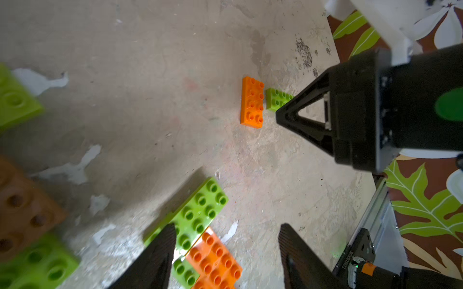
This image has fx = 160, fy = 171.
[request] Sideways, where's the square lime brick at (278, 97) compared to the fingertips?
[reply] 7.7 cm right
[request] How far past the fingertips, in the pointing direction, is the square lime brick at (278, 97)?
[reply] 19.4 cm
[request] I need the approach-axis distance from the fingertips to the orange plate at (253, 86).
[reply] 17.3 cm
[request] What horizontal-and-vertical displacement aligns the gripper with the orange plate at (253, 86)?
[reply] 3.3 cm right, 5.0 cm up
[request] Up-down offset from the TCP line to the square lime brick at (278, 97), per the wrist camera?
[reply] 3.1 cm up
